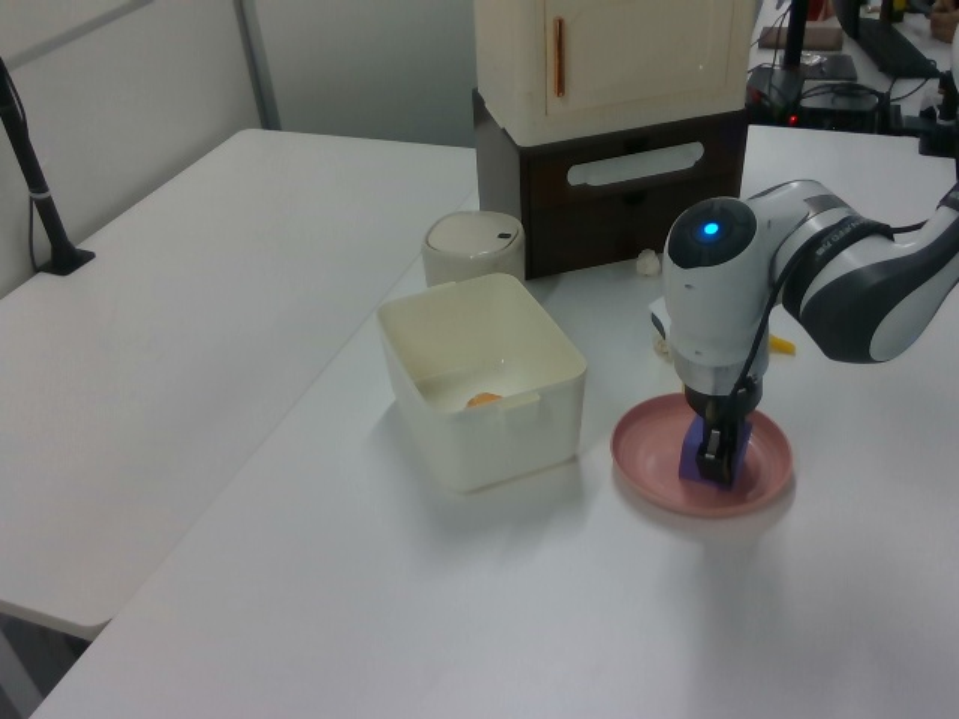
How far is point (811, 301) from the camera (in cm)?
73.1
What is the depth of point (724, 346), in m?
0.785
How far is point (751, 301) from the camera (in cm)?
74.7
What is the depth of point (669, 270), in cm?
74.7
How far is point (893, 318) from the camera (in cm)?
69.4
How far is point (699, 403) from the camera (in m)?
0.876
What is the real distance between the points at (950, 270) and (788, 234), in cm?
12.3
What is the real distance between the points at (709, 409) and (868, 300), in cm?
21.6
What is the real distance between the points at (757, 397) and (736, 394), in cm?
3.2
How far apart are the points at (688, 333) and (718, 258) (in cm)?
8.8
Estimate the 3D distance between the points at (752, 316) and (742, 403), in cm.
12.7
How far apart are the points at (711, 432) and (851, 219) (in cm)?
25.6
